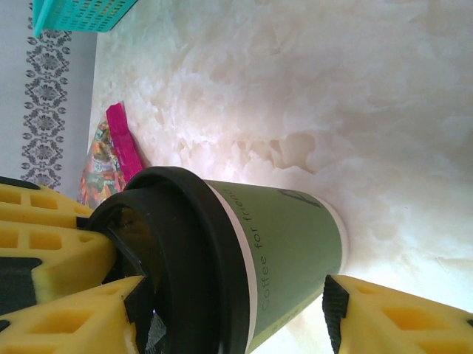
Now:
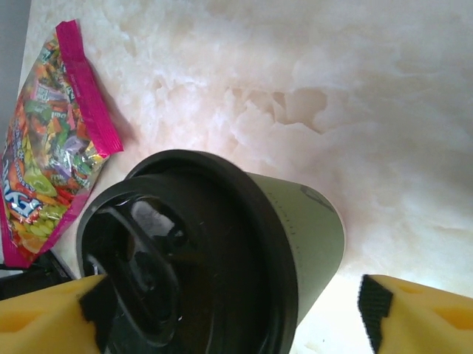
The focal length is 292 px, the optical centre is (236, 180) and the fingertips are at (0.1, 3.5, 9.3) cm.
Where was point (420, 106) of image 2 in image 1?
[397, 136]
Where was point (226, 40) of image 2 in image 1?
[228, 101]
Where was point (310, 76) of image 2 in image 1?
[297, 121]
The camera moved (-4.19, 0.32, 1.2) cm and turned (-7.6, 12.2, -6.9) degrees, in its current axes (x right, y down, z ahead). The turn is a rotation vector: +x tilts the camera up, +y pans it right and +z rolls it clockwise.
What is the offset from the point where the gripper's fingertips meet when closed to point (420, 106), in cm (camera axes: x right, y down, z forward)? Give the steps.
In image 1: (397, 136)
Lens distortion: small
Without the rotation = (397, 136) rotated by (7.6, -12.2, 6.9) degrees = (332, 116)
Disparity in x = 332 - 420 = -88 px
Pixels from centre = 332 - 236 = 96 px
Depth = (focal length * move right - pixels from centre * move ahead) / disparity = (292 * (-4.19) - 96 * 1.2) / (-88) = (-1223.48 - 115.2) / (-88) = -1338.68 / (-88) = 15.2 cm
Right of the camera = (x - centre x) * depth / focal length = (420 - 236) * 15.2 / 292 = 9.6 cm
Down from the camera = (y - centre y) * depth / focal length = (106 - 180) * 15.2 / 292 = -3.9 cm
From the fingertips = (right, down, depth) - fingertips = (9.6, -3.9, 15.2) - (0.1, 3.5, 9.3) = (9.5, -7.4, 5.9) cm
Is that point where the fingertips would close? no
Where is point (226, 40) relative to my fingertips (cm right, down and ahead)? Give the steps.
In image 1: (228, 101)
Lens distortion: small
Without the rotation = (228, 101) rotated by (7.6, -12.2, 6.9) degrees = (175, 51)
Disparity in x = 175 - 226 = -51 px
Pixels from centre = 175 - 236 = -61 px
Depth = (focal length * move right - pixels from centre * move ahead) / disparity = (292 * (-4.19) - (-61) * 1.2) / (-51) = (-1223.48 - (-73.2)) / (-51) = -1150.28 / (-51) = 22.6 cm
Right of the camera = (x - centre x) * depth / focal length = (226 - 236) * 22.6 / 292 = -0.8 cm
Down from the camera = (y - centre y) * depth / focal length = (40 - 180) * 22.6 / 292 = -10.8 cm
From the fingertips = (right, down, depth) - fingertips = (-0.8, -10.8, 22.6) - (0.1, 3.5, 9.3) = (-0.9, -14.3, 13.3) cm
Is that point where the fingertips would close? no
